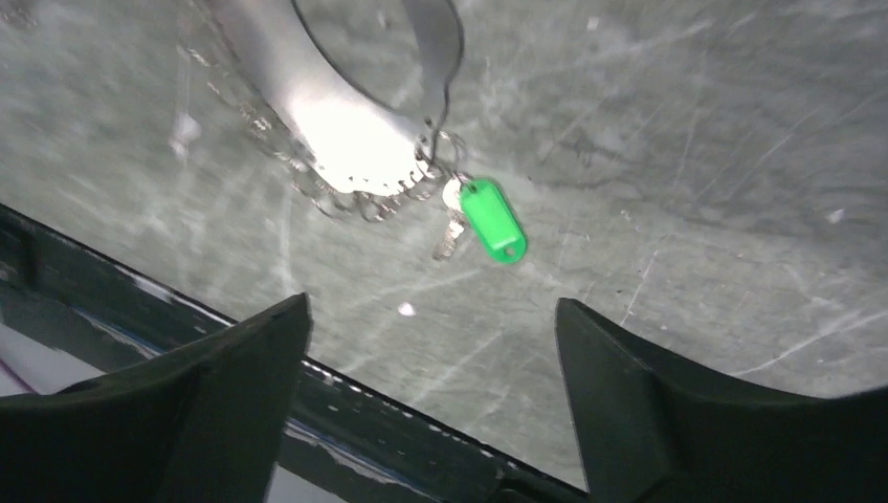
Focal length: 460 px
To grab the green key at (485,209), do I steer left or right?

right

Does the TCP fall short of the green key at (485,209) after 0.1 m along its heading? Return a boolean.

False

